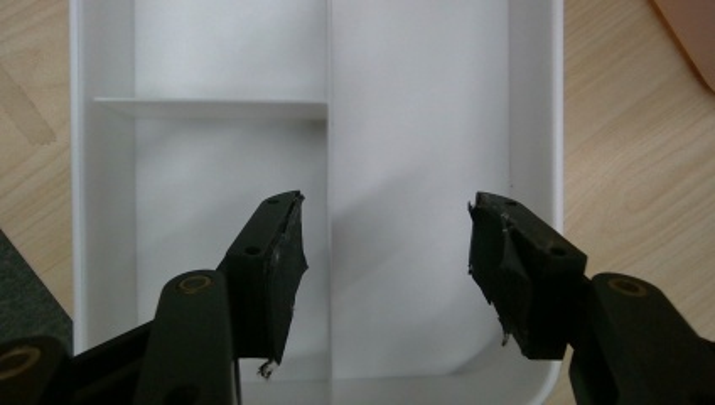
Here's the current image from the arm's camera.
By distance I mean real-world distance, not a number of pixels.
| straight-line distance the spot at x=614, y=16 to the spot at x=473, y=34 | 6.4 cm |
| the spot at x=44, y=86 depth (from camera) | 13.9 cm |
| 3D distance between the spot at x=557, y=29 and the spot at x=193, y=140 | 14.0 cm |
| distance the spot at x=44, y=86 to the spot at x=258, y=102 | 9.0 cm |
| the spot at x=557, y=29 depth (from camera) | 12.5 cm |
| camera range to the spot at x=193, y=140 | 14.4 cm |
